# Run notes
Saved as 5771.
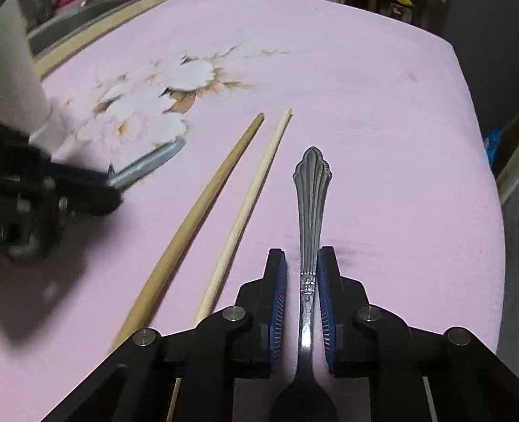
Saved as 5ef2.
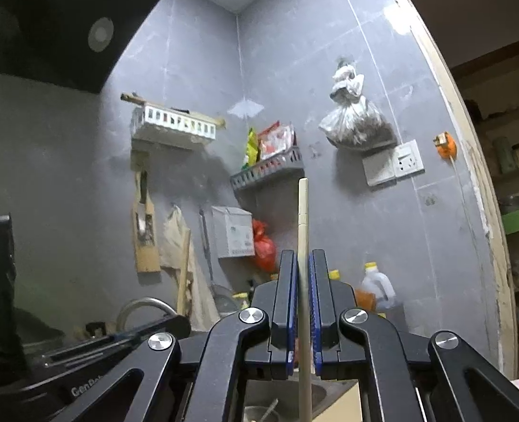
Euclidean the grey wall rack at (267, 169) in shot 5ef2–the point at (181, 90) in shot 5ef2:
437 millimeters
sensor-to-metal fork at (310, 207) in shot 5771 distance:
143 millimeters
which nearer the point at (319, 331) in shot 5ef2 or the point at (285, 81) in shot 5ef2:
The point at (319, 331) in shot 5ef2
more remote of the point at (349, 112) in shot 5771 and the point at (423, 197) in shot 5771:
The point at (349, 112) in shot 5771
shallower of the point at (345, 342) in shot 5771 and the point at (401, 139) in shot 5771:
The point at (345, 342) in shot 5771
